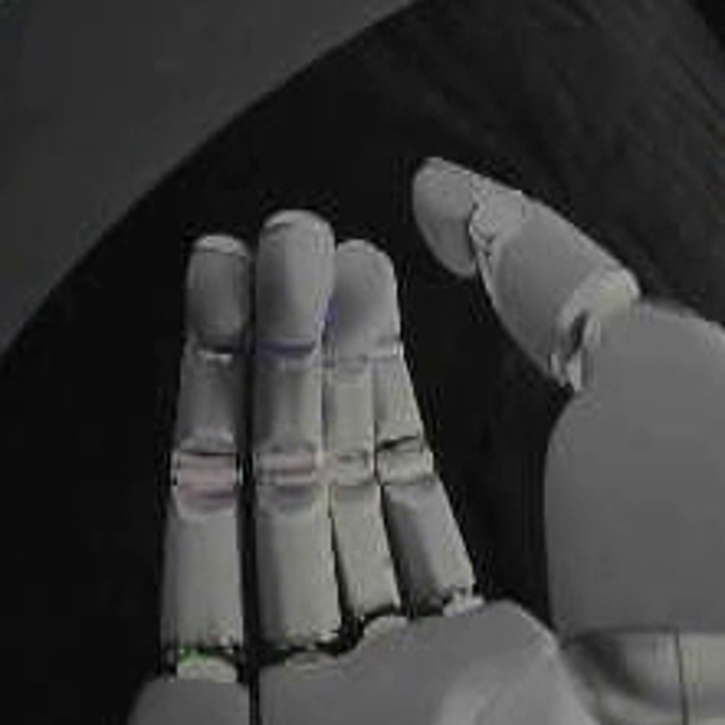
[request] Depth comparison between the surface at (159, 119) and the surface at (195, 21): which is farther?
[reply] The surface at (159, 119).
[request] Find the distance between the surface at (283, 18) and the camera. I need it in inches.
[reply] 11.0 inches.
[request] How far does the surface at (227, 47) lie from the point of view of this shot, in inches?
[reply] 10.1 inches.
[request] Let me know the depth of the surface at (162, 142). I need it in inches.
[reply] 10.5 inches.
[request] The surface at (142, 31) or the surface at (693, 273): which one is farther away from the camera?
[reply] The surface at (693, 273).
[request] The surface at (142, 31) to the surface at (227, 47), how far, in inches?
[reply] 3.1 inches.
[request] How far from the surface at (195, 21) is the surface at (693, 273), in inches?
[reply] 50.0 inches.
